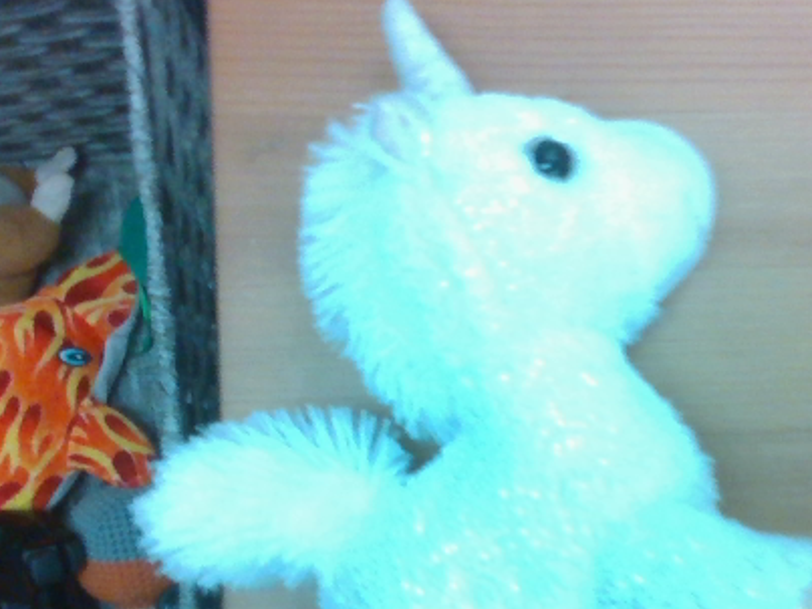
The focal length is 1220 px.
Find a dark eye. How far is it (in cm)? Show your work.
Pixel: (549, 156)
Edge pixels: (533, 141), (569, 176)
Size in the image = sqrt((569 - 533)^2 + (176 - 141)^2) = 50 px
Actual size ≈ 1.1 cm
Distance from the camera = focal length * actual size / size in the image = 1220 * 1.1 / 50 = 26.8 cm
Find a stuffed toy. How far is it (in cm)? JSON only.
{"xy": [496, 238], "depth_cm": 27.5}
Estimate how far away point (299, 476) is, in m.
0.290
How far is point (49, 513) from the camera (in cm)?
73.7
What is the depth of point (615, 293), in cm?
28.6
